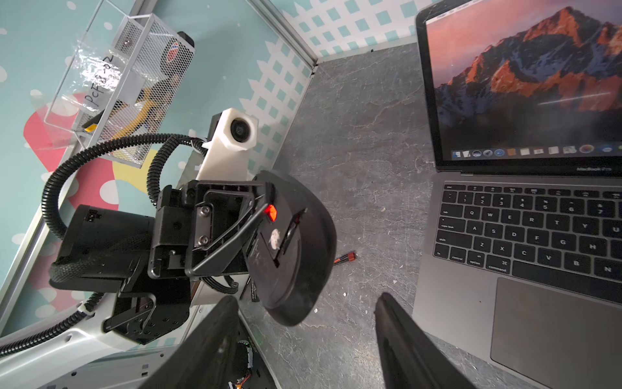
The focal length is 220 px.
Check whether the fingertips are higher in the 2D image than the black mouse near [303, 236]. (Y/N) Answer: N
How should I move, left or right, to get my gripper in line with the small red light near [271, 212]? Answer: Left
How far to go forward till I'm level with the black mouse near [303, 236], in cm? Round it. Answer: Around 2 cm
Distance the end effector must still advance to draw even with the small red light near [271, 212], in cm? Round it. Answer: Around 4 cm
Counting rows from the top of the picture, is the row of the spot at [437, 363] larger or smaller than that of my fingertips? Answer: Larger
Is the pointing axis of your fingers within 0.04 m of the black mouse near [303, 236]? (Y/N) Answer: Y
